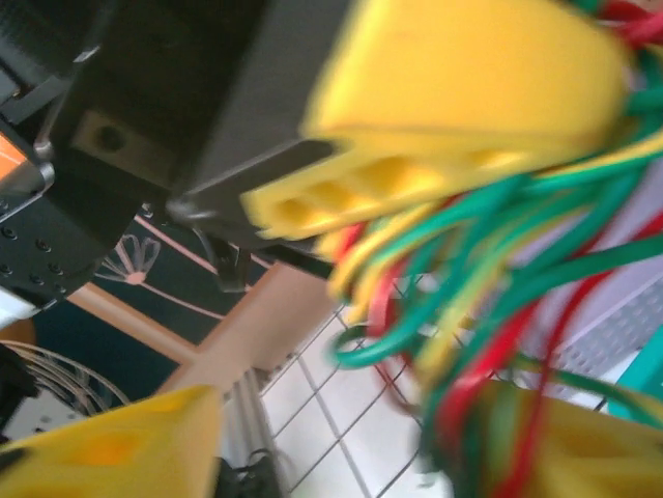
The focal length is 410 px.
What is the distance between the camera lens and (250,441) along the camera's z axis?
661 millimetres

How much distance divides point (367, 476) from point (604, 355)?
0.29 metres

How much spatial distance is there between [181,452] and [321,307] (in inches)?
26.81

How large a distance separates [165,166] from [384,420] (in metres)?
0.48

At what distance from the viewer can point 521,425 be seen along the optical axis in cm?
6.9

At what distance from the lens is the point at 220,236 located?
9.3 cm

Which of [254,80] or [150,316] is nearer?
[254,80]

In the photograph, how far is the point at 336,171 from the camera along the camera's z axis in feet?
0.21

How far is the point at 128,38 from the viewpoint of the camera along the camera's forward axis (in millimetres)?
89

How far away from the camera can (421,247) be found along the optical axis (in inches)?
3.00

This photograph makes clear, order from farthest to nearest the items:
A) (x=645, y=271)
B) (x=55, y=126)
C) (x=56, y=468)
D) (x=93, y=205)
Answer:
1. (x=645, y=271)
2. (x=93, y=205)
3. (x=55, y=126)
4. (x=56, y=468)

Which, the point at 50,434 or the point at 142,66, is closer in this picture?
the point at 50,434

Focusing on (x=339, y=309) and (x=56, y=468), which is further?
(x=339, y=309)

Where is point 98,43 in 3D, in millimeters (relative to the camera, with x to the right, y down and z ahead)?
(-50, -45, 86)

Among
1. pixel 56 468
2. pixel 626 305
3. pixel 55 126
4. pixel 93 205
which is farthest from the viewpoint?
pixel 626 305

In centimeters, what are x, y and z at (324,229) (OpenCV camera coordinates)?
(-0.1, -0.5, 8.4)

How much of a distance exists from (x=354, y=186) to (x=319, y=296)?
2.374 ft

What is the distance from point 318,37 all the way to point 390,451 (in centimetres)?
49.5

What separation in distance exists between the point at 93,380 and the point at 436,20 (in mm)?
796

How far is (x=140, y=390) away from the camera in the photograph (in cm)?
73.5

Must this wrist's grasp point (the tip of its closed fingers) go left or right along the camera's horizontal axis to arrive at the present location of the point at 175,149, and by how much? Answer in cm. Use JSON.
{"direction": "left", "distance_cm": 4.0}

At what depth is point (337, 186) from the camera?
73 millimetres

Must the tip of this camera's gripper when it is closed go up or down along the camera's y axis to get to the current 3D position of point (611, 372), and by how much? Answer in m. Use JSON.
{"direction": "down", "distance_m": 0.074}

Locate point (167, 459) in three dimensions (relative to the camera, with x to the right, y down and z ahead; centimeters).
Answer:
(-2.8, 3.5, 6.8)

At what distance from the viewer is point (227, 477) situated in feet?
1.62

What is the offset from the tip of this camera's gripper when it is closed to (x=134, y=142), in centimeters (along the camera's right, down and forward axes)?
(-4.8, -6.0, 0.3)

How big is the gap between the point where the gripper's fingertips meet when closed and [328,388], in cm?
54.5
